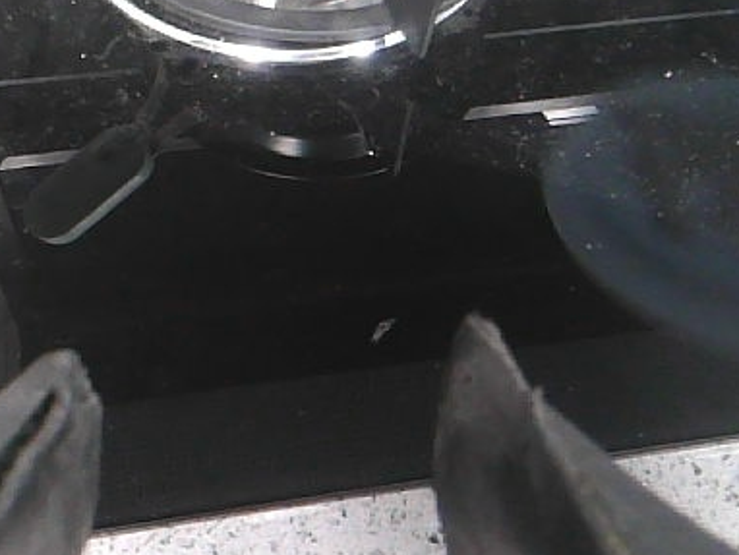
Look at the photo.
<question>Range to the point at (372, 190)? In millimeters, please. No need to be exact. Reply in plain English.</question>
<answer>It's roughly 312 millimeters from the lens.</answer>
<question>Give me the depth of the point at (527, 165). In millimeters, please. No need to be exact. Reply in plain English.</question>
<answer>Roughly 324 millimeters from the viewpoint.</answer>
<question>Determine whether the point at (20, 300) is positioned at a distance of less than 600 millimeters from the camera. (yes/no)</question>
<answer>Yes.</answer>
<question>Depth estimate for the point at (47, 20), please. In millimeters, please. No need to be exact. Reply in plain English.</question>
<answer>It's about 333 millimeters away.</answer>
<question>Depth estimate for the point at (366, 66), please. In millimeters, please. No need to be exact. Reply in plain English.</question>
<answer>About 337 millimeters from the camera.</answer>
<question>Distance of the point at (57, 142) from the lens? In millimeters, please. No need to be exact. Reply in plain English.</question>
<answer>Around 307 millimeters.</answer>
